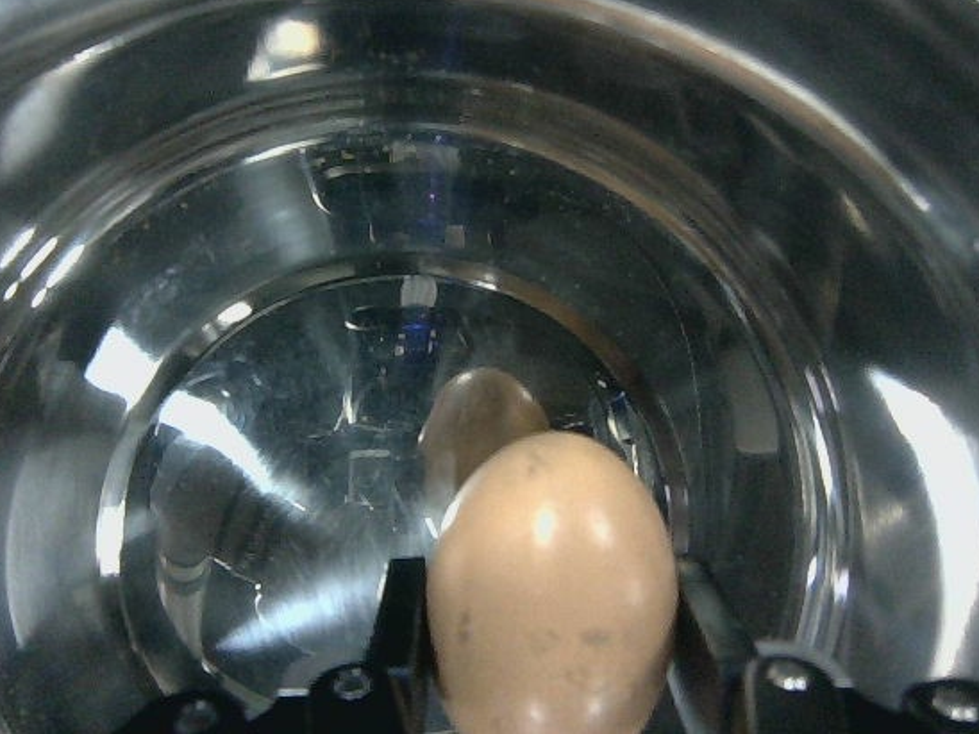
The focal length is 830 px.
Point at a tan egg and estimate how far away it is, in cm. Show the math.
Position in the image: (483, 411)
Opposite edges: (424, 470), (521, 383)
Apparent span = sqrt((521 - 424)^2 + (470 - 383)^2) = 130 px
Actual span ≈ 3.0 cm
Depth = focal length * actual span / apparent span = 830 * 3.0 / 130 = 19.2 cm
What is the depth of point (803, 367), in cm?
16.2
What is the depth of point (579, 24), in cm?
11.8
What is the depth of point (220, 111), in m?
0.15
